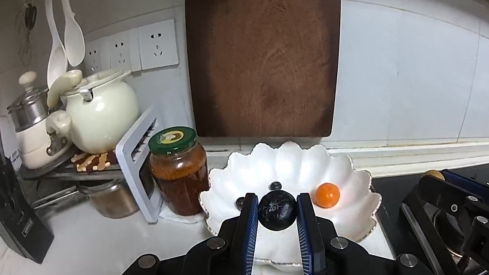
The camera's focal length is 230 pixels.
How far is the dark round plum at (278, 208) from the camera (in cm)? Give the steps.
Physical size ≈ 2.3 cm
Edge pixels: (265, 228), (289, 193)
Size in the image = sqrt((289 - 265)^2 + (228 - 193)^2) = 42 px
Depth = focal length * physical size / size in the image = 230 * 2.3 / 42 = 12.6 cm
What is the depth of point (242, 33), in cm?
35.6
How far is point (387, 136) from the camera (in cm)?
49.6
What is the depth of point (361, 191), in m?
0.377
